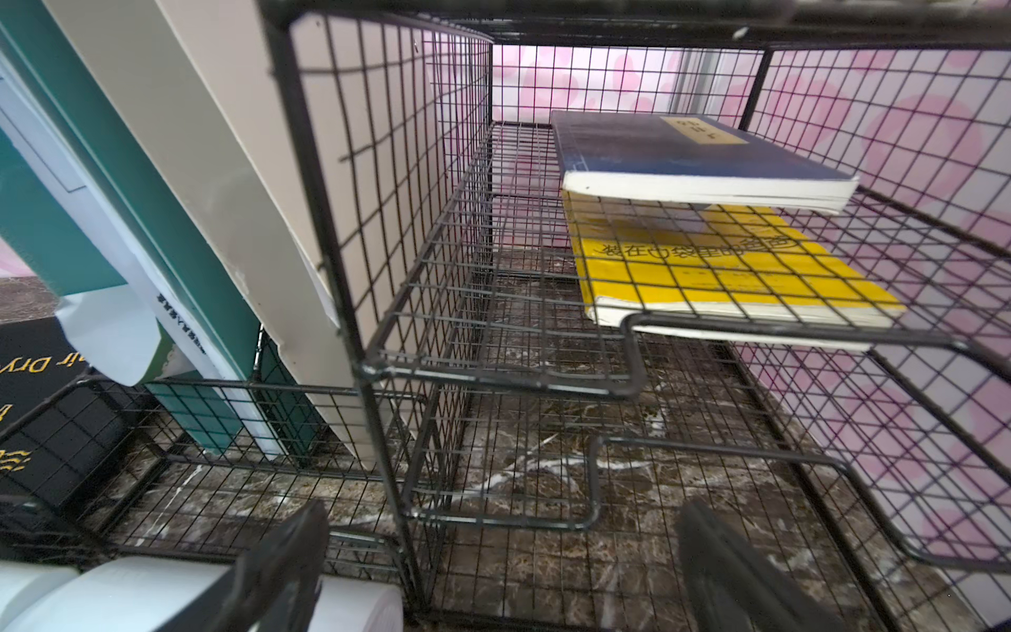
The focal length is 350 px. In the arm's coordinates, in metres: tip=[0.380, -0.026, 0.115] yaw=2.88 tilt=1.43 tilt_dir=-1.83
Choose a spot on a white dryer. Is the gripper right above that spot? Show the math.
White dryer: pixel (121, 591)
Where the gripper would land: below the picture
Gap right in the picture ≈ -0.131 m
Gap up in the picture ≈ -0.001 m
Picture right, in the arm's axes = (cos(yaw), sin(yaw)) = (cos(2.88), sin(2.88)) = (-0.966, 0.259)
Picture up, in the arm's axes = (-sin(yaw), cos(yaw)) = (-0.259, -0.966)
Move = gap right × picture right + gap up × picture up = -0.131 × (-0.966, 0.259) + (-0.001) × (-0.259, -0.966) = (0.127, -0.033) m
New position = tip + move = (0.380, -0.026) + (0.127, -0.033) = (0.507, -0.059) m
Length of the move = √(0.127² + (-0.033)²) = 0.131 m
Lined up (within 0.02 m)? 0.131 ≥ 0.02, so no
